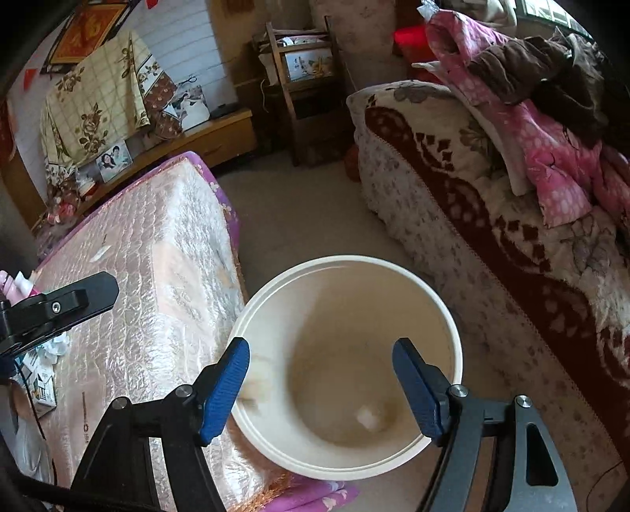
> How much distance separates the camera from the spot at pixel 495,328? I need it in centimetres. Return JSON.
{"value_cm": 40.4}
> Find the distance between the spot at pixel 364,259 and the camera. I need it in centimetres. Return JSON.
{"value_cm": 30.8}
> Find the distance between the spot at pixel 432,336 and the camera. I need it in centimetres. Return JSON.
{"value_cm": 26.6}
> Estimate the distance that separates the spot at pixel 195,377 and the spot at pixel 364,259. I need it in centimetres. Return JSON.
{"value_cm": 24.2}
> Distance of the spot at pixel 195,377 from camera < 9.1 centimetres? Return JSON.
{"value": false}
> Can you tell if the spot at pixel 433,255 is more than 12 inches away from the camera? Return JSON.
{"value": true}
